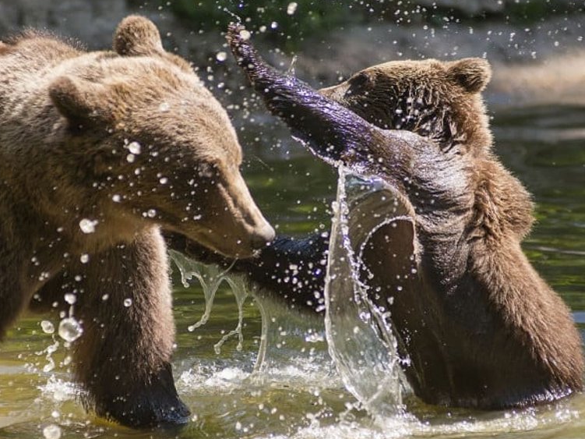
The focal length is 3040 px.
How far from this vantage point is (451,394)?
14273 mm

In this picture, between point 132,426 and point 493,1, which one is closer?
point 132,426

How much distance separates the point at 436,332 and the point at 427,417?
22.6 inches

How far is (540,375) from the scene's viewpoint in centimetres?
1394

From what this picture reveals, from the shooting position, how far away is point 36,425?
13.5 meters

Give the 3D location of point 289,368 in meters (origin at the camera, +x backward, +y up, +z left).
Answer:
(-15.46, -0.76, 0.02)

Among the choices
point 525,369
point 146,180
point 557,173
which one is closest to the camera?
point 146,180

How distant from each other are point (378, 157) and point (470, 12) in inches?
681

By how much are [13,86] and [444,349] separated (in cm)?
281

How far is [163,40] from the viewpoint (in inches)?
1123

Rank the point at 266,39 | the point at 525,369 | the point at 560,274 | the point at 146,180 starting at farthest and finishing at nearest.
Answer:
the point at 266,39
the point at 560,274
the point at 525,369
the point at 146,180

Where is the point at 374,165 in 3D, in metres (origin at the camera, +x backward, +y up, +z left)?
(-14.62, 0.26, -0.39)

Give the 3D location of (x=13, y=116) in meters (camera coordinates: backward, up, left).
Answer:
(-12.10, 0.41, 1.11)

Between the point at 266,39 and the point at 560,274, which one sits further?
the point at 266,39

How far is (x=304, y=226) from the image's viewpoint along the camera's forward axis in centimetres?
2023

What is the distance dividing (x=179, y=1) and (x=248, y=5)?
0.68 m

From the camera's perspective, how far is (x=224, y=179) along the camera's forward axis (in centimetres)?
1139

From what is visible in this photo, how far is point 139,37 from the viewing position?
12405mm

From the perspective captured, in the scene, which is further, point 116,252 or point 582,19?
point 582,19

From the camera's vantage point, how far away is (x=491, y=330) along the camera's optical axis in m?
14.0

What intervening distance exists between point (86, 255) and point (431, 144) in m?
3.15

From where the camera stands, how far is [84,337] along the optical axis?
12.9m

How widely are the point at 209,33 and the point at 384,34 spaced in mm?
2090
